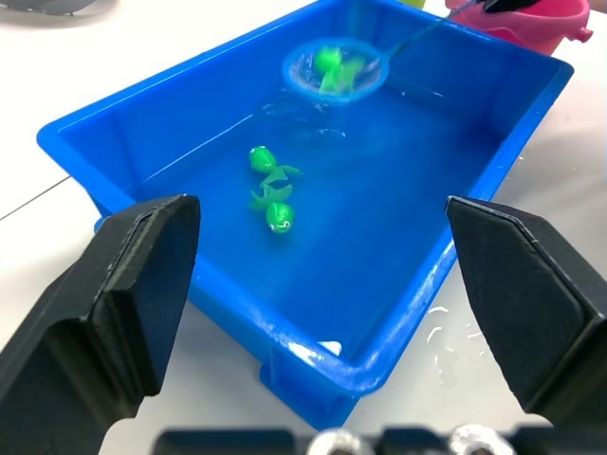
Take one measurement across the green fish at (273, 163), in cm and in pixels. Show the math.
True span ≈ 2.4 cm
Edge pixels: (266, 148), (280, 179)
Apparent span = √((280 − 266)² + (179 − 148)²) = 34 px
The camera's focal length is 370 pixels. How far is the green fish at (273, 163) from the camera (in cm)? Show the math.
Distance = focal length × true span ÷ apparent span = 370 × 2.4 ÷ 34 = 26.1 cm
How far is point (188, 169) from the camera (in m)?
0.255
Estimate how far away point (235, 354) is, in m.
0.192
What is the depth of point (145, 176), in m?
0.241
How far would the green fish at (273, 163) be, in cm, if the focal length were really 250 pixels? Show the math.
Distance = focal length × true span ÷ apparent span = 250 × 2.4 ÷ 34 = 17.6 cm
